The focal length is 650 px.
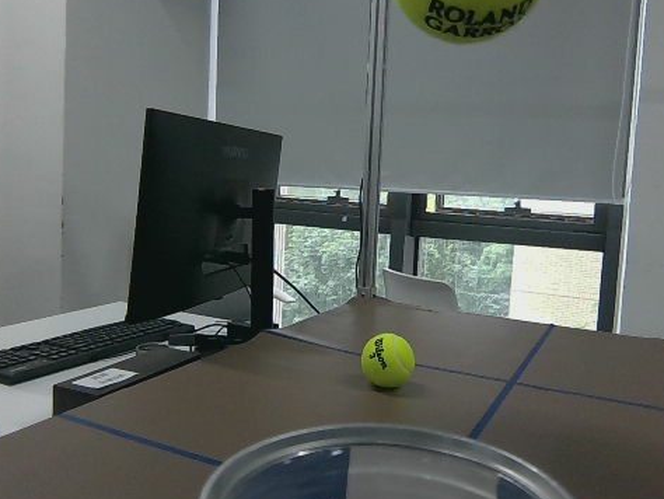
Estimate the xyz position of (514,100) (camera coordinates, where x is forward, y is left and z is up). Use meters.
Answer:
(2.424, -0.690, 0.564)

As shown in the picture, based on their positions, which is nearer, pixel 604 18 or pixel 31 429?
pixel 31 429

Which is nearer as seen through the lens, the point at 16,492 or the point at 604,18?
the point at 16,492

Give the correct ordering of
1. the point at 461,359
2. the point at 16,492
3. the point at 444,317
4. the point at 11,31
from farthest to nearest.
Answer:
1. the point at 11,31
2. the point at 444,317
3. the point at 461,359
4. the point at 16,492

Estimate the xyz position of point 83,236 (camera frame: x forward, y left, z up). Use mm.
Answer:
(2300, 869, 47)

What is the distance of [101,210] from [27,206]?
240 mm

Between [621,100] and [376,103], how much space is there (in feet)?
4.454

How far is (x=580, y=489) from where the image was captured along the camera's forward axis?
58.2 cm

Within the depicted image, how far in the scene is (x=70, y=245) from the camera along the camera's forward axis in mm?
2256

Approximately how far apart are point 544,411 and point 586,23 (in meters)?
1.948

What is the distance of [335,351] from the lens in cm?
98.4

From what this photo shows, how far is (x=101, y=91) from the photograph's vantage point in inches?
90.63

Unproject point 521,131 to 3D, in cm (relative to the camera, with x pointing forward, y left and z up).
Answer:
(242.7, -71.7, 44.7)

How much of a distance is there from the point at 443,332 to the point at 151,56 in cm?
187.7

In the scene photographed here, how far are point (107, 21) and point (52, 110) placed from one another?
0.385 meters

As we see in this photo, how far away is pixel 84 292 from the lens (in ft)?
7.676

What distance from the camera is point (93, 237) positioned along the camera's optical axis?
2.339 metres

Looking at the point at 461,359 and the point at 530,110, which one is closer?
the point at 461,359

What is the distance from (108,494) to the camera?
0.545m

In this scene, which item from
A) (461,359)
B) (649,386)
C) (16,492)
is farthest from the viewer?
(461,359)

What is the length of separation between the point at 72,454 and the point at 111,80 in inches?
77.94

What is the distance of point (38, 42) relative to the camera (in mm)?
2179

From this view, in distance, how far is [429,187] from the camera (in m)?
2.584
